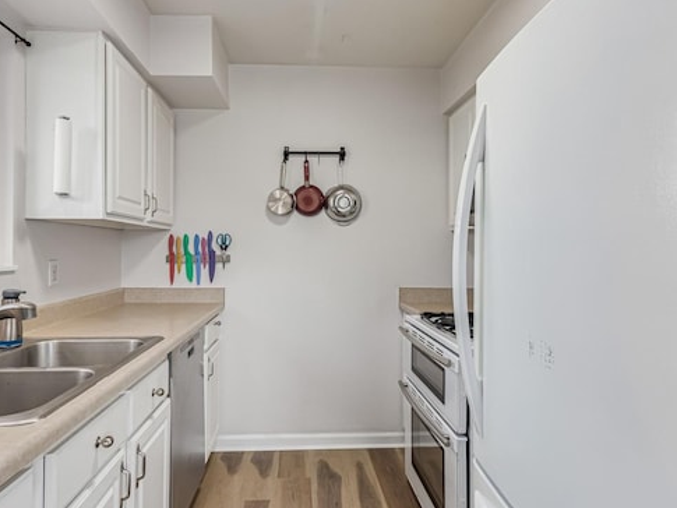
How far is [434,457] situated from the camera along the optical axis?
1.85 meters

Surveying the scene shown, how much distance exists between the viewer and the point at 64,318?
196 cm

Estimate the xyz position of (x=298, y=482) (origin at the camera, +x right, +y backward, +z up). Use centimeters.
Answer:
(-23, -236, -124)

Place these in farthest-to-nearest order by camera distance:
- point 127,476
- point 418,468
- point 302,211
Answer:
point 302,211 > point 418,468 > point 127,476

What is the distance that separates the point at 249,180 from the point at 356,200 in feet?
2.32

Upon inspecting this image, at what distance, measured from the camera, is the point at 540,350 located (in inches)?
30.7

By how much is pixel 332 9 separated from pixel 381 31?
1.16ft

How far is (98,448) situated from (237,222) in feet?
6.10

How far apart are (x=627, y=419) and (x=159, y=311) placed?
223 centimetres

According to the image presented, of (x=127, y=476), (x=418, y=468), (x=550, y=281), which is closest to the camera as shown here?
(x=550, y=281)

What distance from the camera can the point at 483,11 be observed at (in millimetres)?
2223

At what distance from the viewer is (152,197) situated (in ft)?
7.46

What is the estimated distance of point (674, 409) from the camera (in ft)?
1.69

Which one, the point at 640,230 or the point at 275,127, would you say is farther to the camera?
the point at 275,127

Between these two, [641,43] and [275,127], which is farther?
[275,127]

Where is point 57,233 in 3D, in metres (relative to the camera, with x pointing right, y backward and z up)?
(-1.30, -1.92, 0.09)

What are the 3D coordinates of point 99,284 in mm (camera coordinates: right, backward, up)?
(-1361, -2377, -170)

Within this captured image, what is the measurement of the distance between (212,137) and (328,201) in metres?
0.86

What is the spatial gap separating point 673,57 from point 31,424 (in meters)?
1.16

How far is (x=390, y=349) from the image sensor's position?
2866 millimetres

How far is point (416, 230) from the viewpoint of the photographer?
2889 millimetres

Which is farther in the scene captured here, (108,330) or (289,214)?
(289,214)

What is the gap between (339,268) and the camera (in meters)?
2.83
